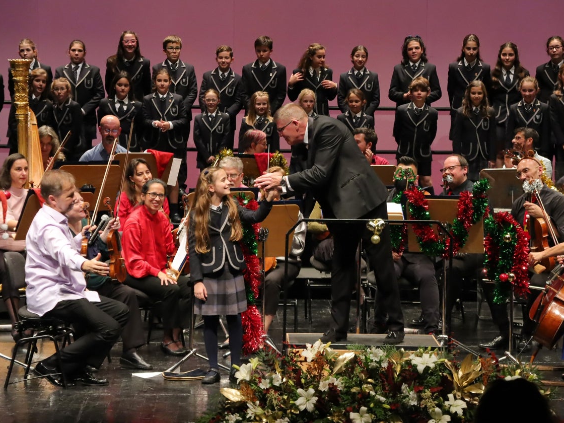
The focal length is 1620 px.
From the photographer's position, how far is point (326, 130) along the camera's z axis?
963cm

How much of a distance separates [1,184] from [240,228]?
9.75 ft

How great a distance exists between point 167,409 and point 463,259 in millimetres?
4473

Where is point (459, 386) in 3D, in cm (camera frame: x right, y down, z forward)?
(83, 82, 761)

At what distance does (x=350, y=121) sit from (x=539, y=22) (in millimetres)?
5064

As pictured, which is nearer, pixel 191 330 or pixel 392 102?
pixel 191 330

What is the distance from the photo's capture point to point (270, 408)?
7.42m

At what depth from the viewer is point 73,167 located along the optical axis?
1257cm

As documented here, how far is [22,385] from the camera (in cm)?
1042

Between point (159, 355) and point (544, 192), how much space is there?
3.14 meters

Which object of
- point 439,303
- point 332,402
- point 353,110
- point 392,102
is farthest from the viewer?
point 392,102

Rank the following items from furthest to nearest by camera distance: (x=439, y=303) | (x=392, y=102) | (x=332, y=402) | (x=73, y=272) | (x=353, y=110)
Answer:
(x=392, y=102), (x=353, y=110), (x=439, y=303), (x=73, y=272), (x=332, y=402)

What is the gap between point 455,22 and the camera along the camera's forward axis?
70.8 feet

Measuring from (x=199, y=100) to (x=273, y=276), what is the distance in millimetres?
5924

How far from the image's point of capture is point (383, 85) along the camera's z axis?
2177 cm

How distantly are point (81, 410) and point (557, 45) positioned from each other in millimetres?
10269

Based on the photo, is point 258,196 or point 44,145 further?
point 44,145

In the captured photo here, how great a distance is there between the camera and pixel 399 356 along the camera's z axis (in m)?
7.77

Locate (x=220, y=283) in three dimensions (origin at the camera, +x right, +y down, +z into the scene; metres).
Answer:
(-0.40, 0.47, 10.58)

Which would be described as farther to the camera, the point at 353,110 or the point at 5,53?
the point at 5,53

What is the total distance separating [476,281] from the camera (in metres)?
15.1

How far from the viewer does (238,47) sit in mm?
21709

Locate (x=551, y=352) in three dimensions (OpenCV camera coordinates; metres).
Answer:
(2.03, 1.07, 12.19)
